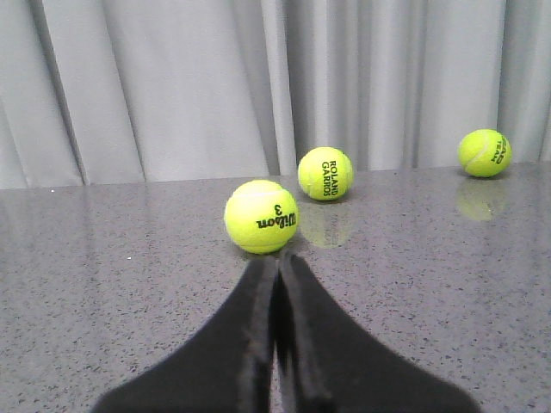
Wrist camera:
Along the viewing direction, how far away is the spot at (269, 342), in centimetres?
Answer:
Close to 9 cm.
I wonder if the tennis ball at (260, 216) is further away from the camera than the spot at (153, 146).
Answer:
no
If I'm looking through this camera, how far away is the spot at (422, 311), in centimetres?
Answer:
That's 30 cm.
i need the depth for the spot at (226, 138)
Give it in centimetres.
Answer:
66 cm, roughly.
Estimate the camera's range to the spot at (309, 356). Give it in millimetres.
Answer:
It's roughly 70 mm from the lens.
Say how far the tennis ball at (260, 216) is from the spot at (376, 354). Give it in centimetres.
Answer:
They're about 30 cm apart.
